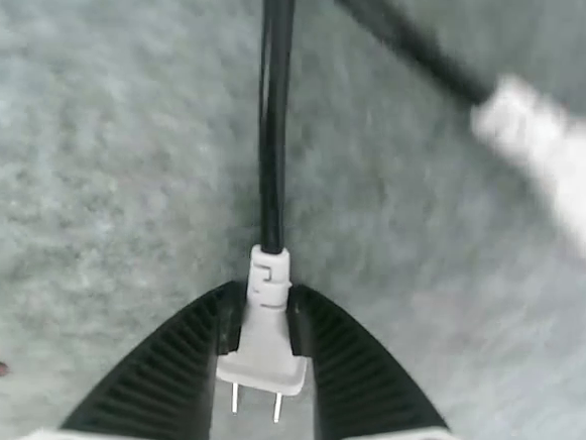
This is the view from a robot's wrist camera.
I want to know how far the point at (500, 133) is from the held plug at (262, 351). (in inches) 3.1 inches
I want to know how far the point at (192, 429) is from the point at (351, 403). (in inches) 1.2 inches
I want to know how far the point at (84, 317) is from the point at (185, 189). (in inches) 2.2 inches
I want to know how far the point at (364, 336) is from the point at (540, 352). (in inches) 2.2 inches
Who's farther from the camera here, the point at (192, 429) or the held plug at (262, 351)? the held plug at (262, 351)
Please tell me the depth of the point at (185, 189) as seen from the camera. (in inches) 4.4 inches
